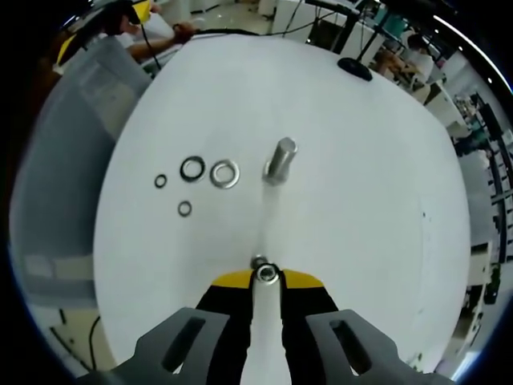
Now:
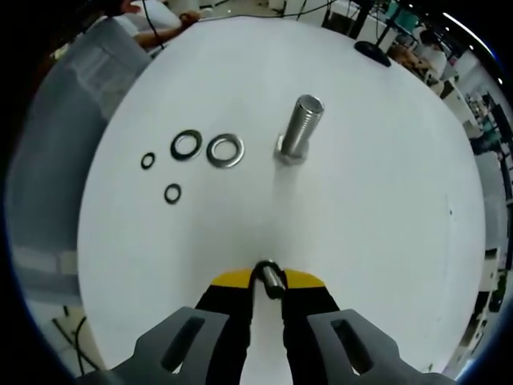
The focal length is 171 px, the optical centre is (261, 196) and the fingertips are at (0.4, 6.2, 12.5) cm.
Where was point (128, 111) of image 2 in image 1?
[135, 134]
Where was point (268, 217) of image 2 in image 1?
[259, 226]
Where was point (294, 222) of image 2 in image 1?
[280, 230]
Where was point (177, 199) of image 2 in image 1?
[188, 213]
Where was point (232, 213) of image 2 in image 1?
[231, 224]
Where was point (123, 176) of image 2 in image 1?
[138, 193]
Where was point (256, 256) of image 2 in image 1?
[254, 258]
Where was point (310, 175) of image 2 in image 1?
[296, 189]
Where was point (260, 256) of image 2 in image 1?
[259, 258]
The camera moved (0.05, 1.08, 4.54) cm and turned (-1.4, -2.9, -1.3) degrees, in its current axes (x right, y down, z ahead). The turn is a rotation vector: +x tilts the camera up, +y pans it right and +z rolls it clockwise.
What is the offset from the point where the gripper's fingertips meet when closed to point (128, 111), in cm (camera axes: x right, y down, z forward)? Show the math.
Same point in image 1: (135, 134)
Lens distortion: too large to triangulate
Estimated depth ~ 16.0 cm
Right of the camera ~ -18.5 cm
Down from the camera ~ -11.7 cm
From the fingertips = (right, down, depth) - fingertips = (-18.5, -11.7, 16.0) - (0.4, 6.2, 12.5) = (-18.9, -17.9, 3.5) cm
If I closed now, would that point be between the fingertips? no
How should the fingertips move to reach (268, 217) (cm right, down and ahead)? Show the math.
Same point in image 1: (259, 226)
Lens distortion: small
With the camera's turn undone = (259, 226) rotated by (1.4, 2.9, 1.3) degrees = (267, 222)
Parallax in y = 222 - 217 = 5 px, too small to triangulate
Estimated depth ~ 13.9 cm
Right of the camera = (x - centre x) * depth / focal length = (268 - 261) * 13.9 / 171 = 0.6 cm
Down from the camera = (y - centre y) * depth / focal length = (217 - 196) * 13.9 / 171 = 1.7 cm
From the fingertips = (right, down, depth) - fingertips = (0.6, 1.7, 13.9) - (0.4, 6.2, 12.5) = (0.2, -4.5, 1.4) cm
If I closed now, would that point be between the fingertips? no
